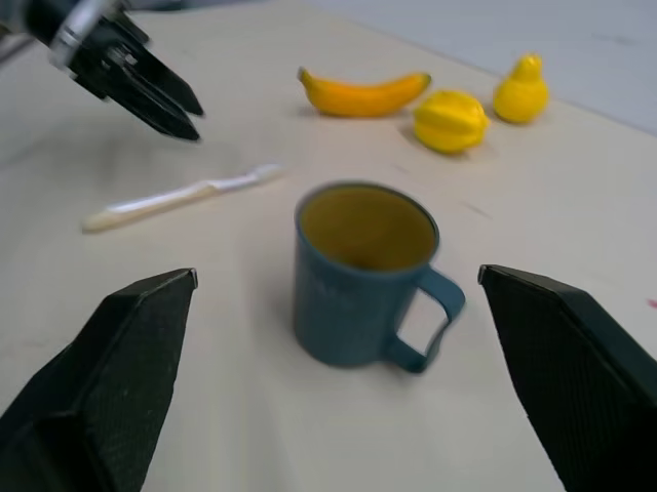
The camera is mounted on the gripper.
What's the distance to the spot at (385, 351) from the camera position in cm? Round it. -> 23
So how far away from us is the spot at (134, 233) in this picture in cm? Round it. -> 31
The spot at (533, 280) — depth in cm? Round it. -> 8
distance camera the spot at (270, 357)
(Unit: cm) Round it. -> 24
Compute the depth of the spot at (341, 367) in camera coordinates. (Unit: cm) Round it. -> 24
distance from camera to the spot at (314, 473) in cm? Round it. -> 20
